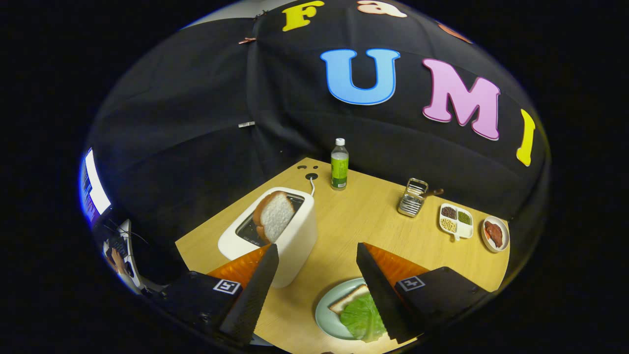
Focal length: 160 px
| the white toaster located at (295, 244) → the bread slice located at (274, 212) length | 0.08 m |
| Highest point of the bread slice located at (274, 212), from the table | 0.23 m |
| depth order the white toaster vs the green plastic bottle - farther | The green plastic bottle |
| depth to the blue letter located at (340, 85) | 0.58 m |
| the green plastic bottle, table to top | 0.21 m |
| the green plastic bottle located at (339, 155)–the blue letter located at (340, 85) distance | 0.38 m |
